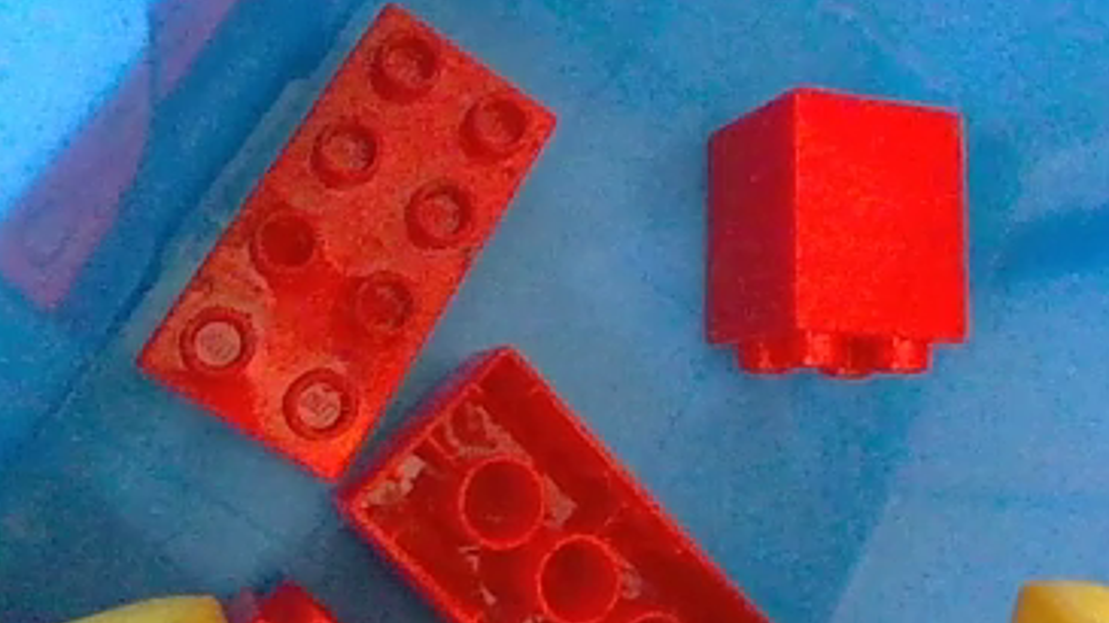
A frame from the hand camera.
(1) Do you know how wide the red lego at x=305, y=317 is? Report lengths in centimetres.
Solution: 3.1
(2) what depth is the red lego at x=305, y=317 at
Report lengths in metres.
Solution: 0.166
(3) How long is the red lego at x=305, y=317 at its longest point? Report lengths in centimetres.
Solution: 6.3
